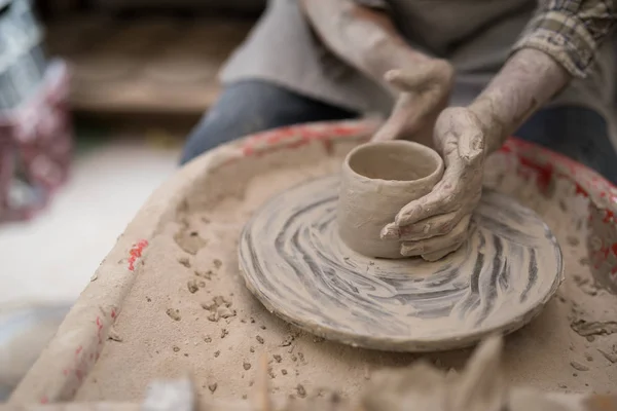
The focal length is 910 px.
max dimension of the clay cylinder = 11 cm
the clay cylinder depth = 79 cm
